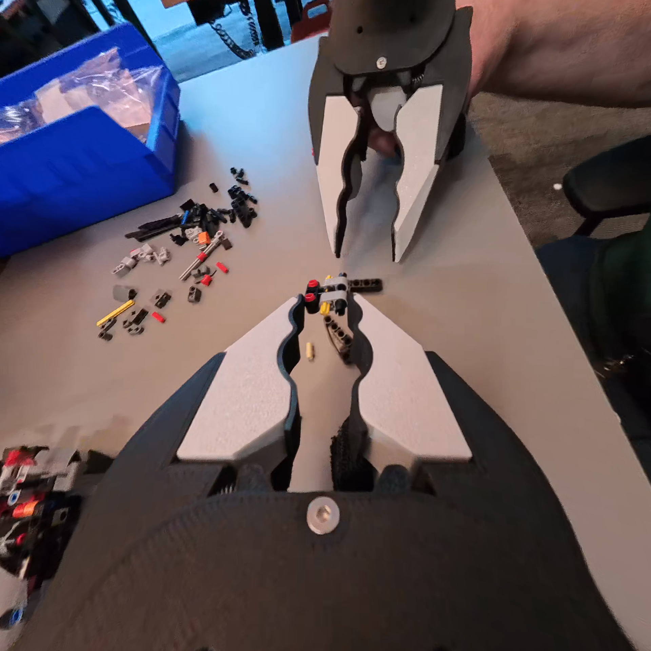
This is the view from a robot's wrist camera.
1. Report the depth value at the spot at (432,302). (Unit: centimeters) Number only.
20.1
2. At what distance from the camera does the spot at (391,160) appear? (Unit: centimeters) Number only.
27.3
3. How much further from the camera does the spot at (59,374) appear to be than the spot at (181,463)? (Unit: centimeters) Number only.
19.3
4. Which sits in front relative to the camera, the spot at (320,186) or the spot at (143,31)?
spot at (320,186)
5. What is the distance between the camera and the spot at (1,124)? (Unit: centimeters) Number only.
37.4
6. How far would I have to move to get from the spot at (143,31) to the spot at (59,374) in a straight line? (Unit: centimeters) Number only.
146.2
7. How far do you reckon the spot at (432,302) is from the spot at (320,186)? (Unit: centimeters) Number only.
11.7
